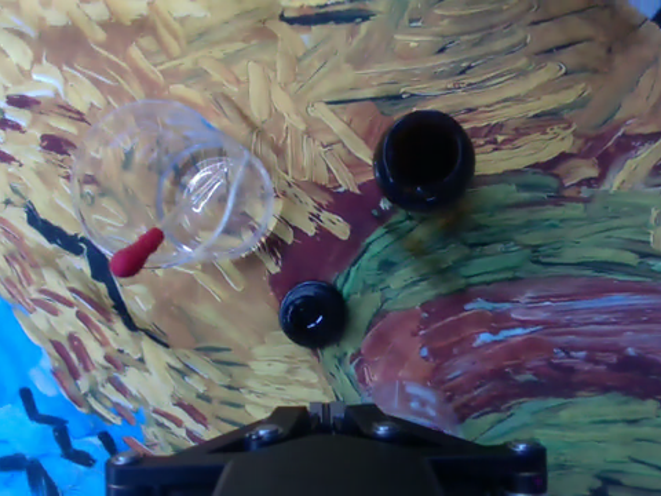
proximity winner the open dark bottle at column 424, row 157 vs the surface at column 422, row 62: the open dark bottle at column 424, row 157
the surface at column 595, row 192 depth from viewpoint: 391 mm
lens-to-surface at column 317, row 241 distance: 411 mm
